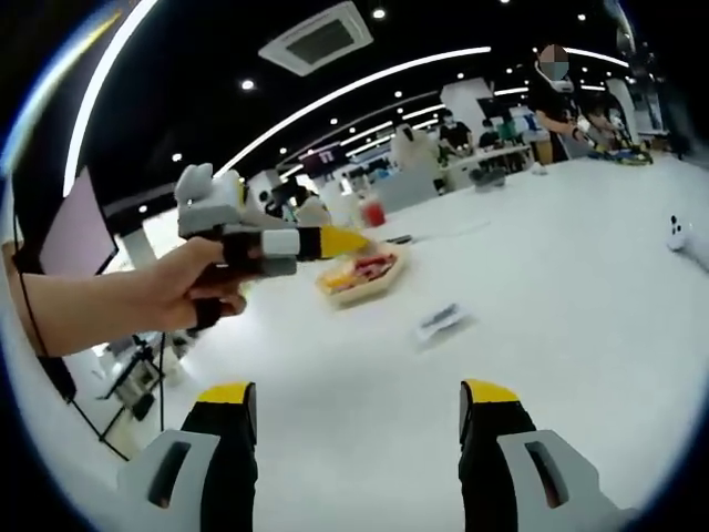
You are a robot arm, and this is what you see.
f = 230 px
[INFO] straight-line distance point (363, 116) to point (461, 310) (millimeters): 5796
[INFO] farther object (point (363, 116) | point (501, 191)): point (363, 116)
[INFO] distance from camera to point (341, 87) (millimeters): 2852
